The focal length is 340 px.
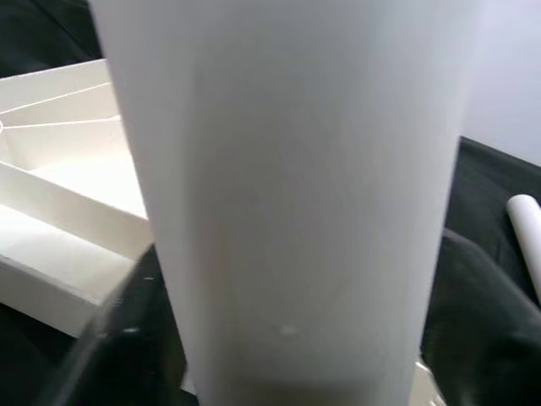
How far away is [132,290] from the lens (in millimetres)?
62

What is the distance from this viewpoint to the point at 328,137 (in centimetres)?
4.5

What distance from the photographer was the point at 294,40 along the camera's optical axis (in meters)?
0.041

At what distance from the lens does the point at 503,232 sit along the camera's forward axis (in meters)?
0.379

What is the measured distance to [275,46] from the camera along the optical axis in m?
0.042

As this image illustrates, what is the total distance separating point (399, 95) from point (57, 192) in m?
0.215

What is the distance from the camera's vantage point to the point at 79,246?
0.204 metres

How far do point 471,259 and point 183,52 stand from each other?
0.209 ft

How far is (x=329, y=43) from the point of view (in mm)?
41

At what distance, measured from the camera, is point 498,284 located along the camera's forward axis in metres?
0.063

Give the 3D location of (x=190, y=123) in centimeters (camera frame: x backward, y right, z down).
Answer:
(-4.9, -1.2, -1.1)

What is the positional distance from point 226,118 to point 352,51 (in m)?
0.018

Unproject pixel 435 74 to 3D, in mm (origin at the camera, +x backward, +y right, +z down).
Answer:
(-44, 21, -16)

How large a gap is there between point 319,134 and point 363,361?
0.130 feet

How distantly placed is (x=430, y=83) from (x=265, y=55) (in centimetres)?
2.2

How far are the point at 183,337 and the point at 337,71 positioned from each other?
5.2cm

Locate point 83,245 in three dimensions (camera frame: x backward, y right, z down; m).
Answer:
(-0.205, -0.113, 0.028)

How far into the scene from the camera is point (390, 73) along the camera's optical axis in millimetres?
42
